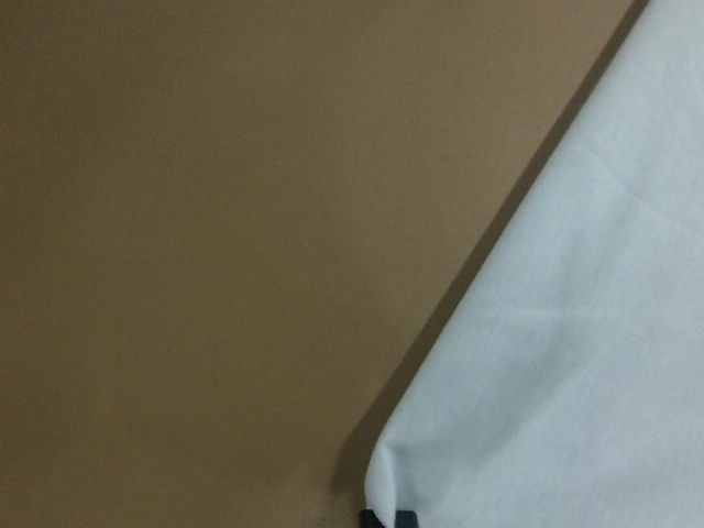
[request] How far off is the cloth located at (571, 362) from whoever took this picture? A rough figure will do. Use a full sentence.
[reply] The camera is separated from the cloth located at (571, 362) by 168 mm.
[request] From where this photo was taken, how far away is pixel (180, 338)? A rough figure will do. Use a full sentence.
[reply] The camera sees pixel (180, 338) at a depth of 159 mm.
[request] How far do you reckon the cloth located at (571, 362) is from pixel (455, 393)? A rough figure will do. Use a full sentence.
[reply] The Euclidean distance from the cloth located at (571, 362) to pixel (455, 393) measures 40 mm.
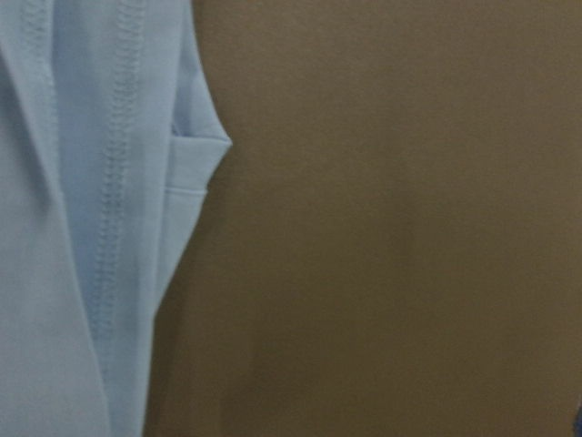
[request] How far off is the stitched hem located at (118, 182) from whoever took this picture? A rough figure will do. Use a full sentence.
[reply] The camera is separated from the stitched hem located at (118, 182) by 137 mm.
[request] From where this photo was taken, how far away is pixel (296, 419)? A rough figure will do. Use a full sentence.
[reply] The camera sees pixel (296, 419) at a depth of 158 mm.
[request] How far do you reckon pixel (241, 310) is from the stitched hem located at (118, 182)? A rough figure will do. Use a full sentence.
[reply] The Euclidean distance from pixel (241, 310) to the stitched hem located at (118, 182) measures 61 mm.
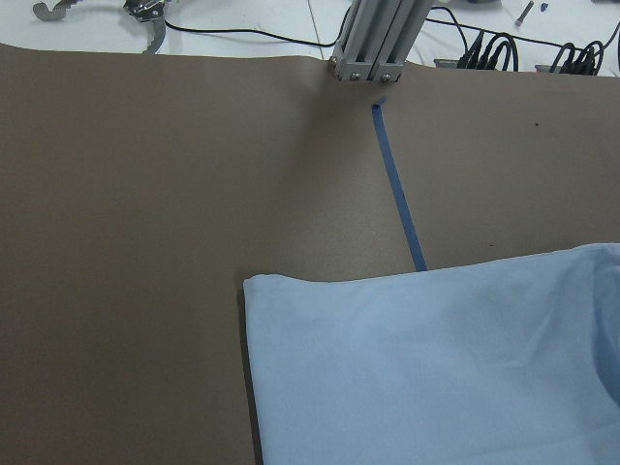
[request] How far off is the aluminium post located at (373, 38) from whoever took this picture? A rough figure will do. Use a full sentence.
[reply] The camera is separated from the aluminium post located at (373, 38) by 409 mm.
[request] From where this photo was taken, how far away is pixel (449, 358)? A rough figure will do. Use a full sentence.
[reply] The camera sees pixel (449, 358) at a depth of 337 mm.
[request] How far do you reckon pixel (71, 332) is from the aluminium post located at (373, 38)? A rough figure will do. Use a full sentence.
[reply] The Euclidean distance from pixel (71, 332) to the aluminium post located at (373, 38) measures 343 mm.
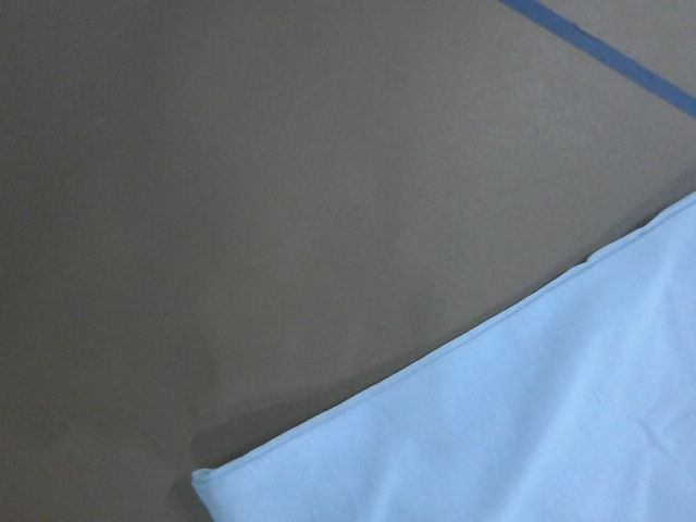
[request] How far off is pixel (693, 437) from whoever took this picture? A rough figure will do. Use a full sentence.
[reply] The camera is separated from pixel (693, 437) by 224 mm.
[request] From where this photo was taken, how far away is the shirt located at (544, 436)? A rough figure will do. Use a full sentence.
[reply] The camera sees the shirt located at (544, 436) at a depth of 210 mm.
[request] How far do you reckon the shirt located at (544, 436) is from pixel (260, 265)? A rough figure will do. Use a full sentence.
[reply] The Euclidean distance from the shirt located at (544, 436) to pixel (260, 265) measures 136 mm.
